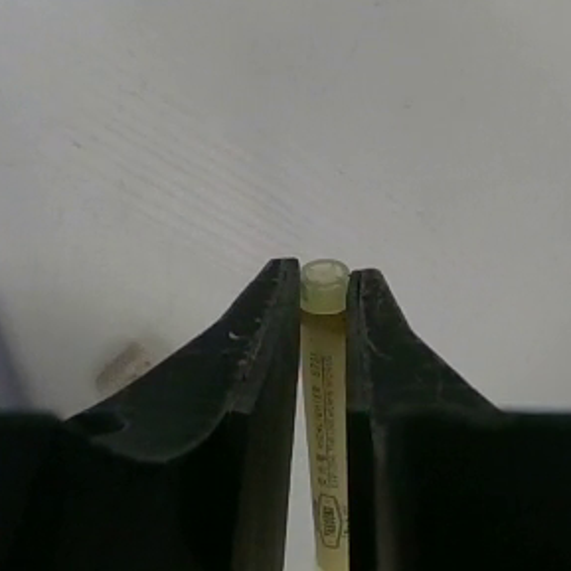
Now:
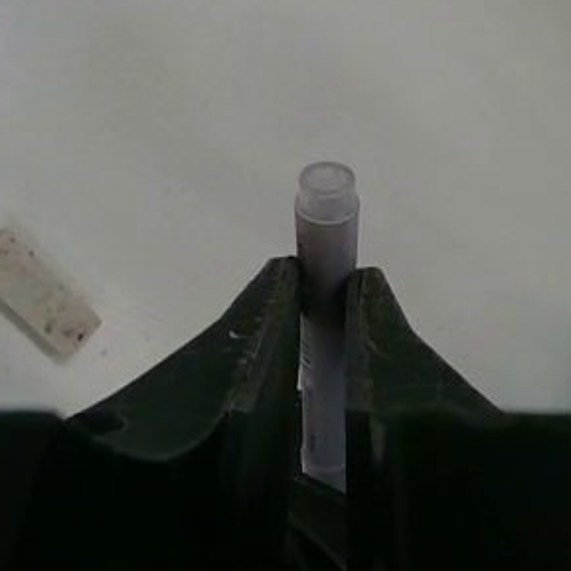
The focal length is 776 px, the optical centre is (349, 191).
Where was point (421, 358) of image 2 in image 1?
on the gripper
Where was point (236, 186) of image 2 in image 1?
[392, 272]
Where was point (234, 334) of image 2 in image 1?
on the gripper
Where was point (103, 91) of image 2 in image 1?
[255, 178]
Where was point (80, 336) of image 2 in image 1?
hidden
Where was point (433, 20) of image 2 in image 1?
out of view
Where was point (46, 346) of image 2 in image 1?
hidden
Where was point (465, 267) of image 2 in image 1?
out of view
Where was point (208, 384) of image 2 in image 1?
on the gripper
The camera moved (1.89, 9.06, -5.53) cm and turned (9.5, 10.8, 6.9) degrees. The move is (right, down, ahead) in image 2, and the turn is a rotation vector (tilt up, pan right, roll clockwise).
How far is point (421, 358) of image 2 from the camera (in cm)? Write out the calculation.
Match in image 1: it moves with the camera, so can't triangulate
Estimated depth ≈ 9.7 cm
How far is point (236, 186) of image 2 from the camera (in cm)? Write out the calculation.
Match in image 1: (392, 272)
Lens distortion: small
With the camera's turn undone = (392, 272) rotated by (-9.5, -10.8, -6.9) degrees = (262, 410)
Parallax in y = 410 - 186 = 224 px
Pixels from centre = 410 - 191 = 219 px
Depth = (focal length × move down - pixels from centre × move ahead) / parallax = (776 × 9.06 - 219 × (-5.53)) / 224 = (7030.56 - (-1211.07)) / 224 = 8241.63 / 224 = 36.8 cm
